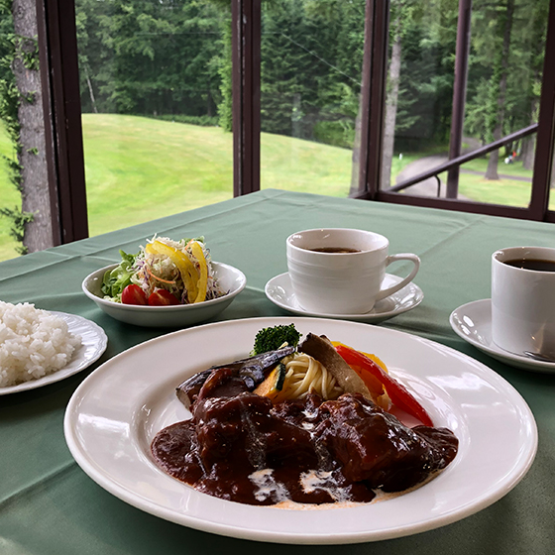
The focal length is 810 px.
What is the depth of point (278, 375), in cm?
52.2
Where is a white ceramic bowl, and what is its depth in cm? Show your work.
Pixel: (173, 311)
Edge pixels: (88, 297), (239, 293)
Size in the image = sqrt((239 - 88)^2 + (297 - 293)^2) = 151 px
True size ≈ 12.3 cm
Depth = focal length * true size / size in the image = 810 * 12.3 / 151 = 66.0 cm
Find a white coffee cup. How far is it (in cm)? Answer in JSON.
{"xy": [548, 300], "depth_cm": 59.6}
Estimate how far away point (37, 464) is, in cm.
48.3
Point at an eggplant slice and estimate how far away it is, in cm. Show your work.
Pixel: (238, 370)
Edge pixels: (176, 393), (333, 350)
Size in the image = sqrt((333 - 176)^2 + (393 - 350)^2) = 163 px
True size ≈ 10.8 cm
Depth = focal length * true size / size in the image = 810 * 10.8 / 163 = 53.7 cm
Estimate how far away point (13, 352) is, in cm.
54.6
